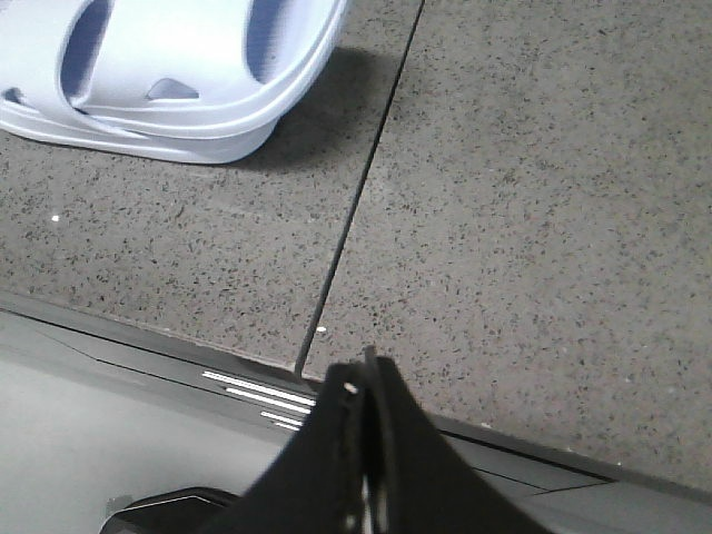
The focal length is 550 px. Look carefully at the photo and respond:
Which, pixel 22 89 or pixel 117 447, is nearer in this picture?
pixel 22 89

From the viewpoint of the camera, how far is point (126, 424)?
3.797 ft

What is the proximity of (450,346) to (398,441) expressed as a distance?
21.0 centimetres

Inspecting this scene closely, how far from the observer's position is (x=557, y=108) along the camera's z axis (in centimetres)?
34.5

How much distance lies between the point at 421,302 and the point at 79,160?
240 mm

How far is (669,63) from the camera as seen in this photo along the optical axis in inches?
13.90

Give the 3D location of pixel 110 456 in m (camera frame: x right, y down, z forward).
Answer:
(-0.496, 0.415, 1.133)

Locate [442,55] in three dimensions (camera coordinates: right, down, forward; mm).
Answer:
(61, -135, 372)

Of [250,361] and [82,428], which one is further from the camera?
[82,428]

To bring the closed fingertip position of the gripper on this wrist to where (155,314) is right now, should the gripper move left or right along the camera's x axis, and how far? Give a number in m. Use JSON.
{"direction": "left", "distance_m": 0.113}

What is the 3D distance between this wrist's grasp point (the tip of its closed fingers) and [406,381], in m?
0.169

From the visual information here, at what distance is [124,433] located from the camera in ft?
3.775

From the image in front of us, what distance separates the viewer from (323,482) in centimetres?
7.2

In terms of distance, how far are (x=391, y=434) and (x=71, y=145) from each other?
356 mm

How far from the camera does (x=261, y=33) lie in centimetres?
29.8

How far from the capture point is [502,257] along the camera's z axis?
30.5cm

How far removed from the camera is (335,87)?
368 millimetres

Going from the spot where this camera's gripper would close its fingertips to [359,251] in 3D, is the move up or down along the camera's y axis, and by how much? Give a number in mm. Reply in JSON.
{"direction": "up", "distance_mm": 33}

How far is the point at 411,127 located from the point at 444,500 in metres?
0.304

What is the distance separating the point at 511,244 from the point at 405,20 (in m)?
0.186

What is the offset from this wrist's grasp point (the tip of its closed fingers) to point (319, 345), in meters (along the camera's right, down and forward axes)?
(-0.020, 0.017, 0.176)

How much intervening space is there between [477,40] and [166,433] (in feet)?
3.403

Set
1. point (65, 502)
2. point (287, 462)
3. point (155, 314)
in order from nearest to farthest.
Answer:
point (287, 462)
point (155, 314)
point (65, 502)

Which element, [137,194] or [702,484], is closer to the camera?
[702,484]

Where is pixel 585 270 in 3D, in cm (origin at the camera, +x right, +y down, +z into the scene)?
(12.6, 0.9, 29.7)

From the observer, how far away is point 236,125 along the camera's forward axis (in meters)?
0.291

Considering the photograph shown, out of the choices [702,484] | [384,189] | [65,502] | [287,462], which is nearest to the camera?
[287,462]
